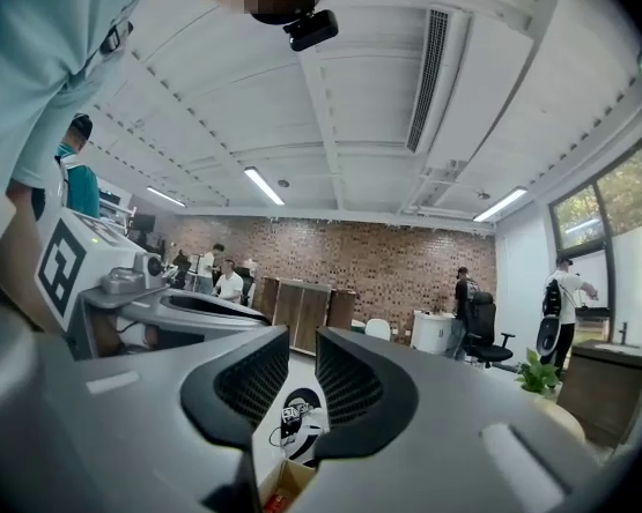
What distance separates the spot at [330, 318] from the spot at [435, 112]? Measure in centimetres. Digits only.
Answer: 247
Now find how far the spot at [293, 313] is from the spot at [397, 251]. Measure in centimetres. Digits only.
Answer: 236
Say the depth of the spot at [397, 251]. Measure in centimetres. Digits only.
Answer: 343
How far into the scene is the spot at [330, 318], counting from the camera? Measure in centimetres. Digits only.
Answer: 224
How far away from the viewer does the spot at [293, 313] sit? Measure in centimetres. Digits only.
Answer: 235
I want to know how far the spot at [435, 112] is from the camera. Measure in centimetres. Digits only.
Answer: 112
